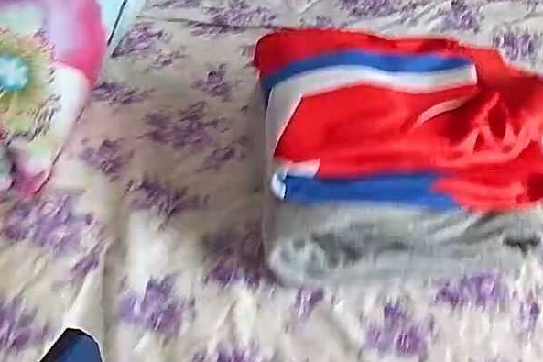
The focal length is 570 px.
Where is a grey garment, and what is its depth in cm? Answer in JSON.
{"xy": [331, 242], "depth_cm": 38.9}
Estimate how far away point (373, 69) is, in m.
0.411
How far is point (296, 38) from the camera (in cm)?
43.5
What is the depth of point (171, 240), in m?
0.394
